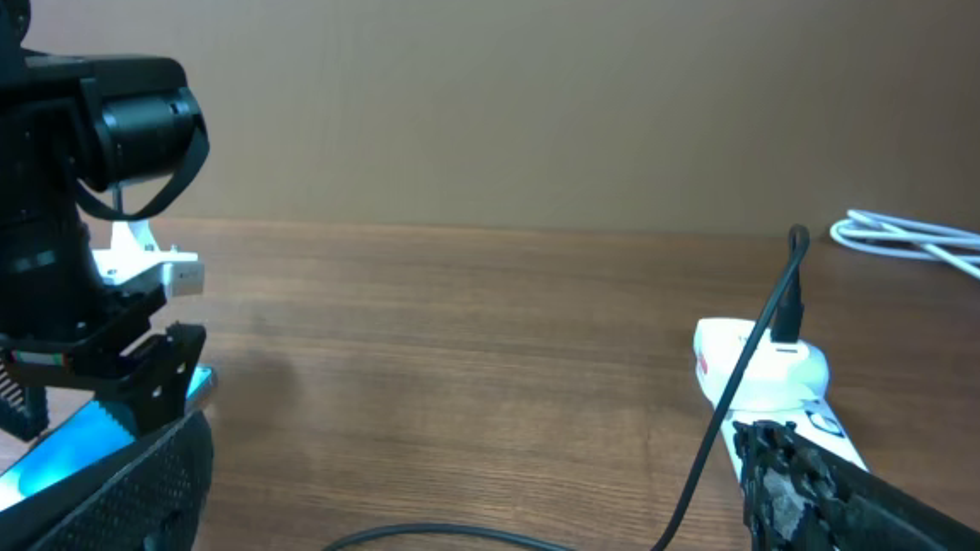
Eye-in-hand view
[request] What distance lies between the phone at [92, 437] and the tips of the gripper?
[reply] 13.8 in
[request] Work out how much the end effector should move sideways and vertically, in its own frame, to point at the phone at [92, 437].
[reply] left: 9.4 in and down: 7.0 in
